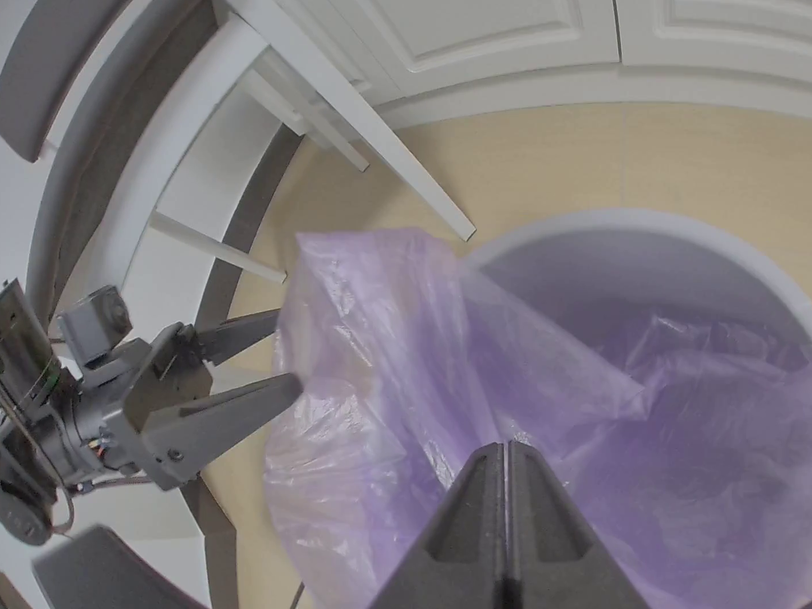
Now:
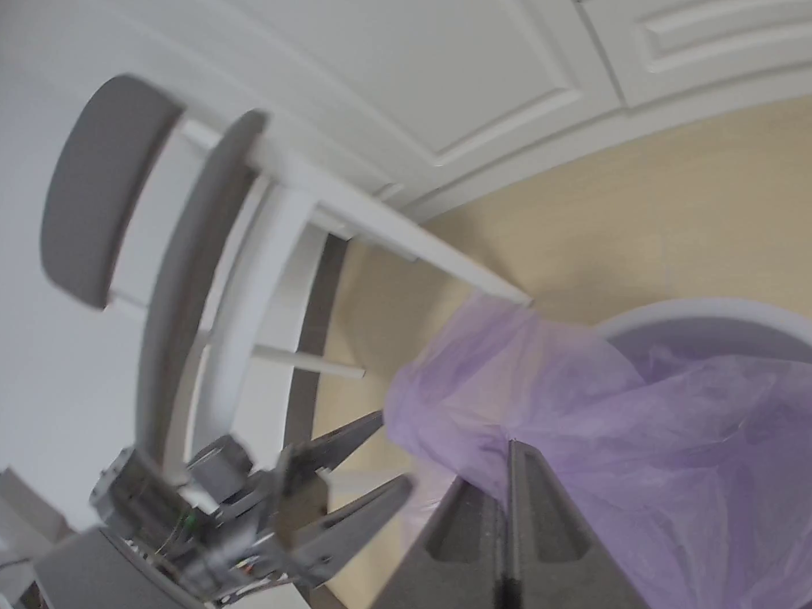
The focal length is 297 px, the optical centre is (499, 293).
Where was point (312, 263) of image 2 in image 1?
[258, 153]
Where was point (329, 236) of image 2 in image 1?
[282, 127]
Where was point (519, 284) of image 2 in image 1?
[467, 213]
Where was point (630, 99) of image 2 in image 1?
[628, 57]
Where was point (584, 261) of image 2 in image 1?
[537, 202]
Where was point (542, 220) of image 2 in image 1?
[505, 153]
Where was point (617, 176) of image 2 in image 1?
[592, 130]
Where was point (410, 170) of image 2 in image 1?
[383, 70]
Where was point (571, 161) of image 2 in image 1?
[551, 105]
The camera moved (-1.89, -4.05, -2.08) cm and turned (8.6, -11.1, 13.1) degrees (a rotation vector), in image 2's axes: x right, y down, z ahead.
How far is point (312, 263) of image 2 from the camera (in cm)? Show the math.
Match in image 1: (258, 153)
Lens distortion: too large to triangulate
Depth ≈ 92.0 cm
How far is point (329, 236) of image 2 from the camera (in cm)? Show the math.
Match in image 1: (282, 127)
Lens distortion: too large to triangulate
Depth ≈ 98.7 cm
